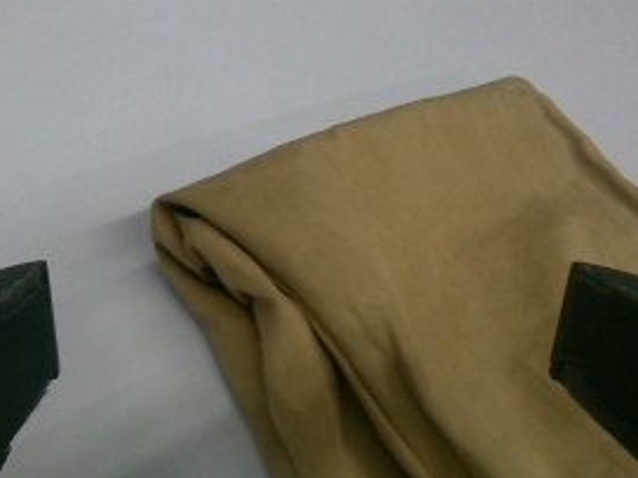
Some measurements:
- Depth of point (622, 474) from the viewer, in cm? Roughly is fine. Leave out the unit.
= 12
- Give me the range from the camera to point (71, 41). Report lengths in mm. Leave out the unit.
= 182
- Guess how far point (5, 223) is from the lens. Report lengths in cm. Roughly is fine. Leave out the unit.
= 13
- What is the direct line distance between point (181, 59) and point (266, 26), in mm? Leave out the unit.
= 50
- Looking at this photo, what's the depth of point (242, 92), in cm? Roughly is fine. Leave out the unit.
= 20
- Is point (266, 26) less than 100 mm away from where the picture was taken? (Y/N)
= N
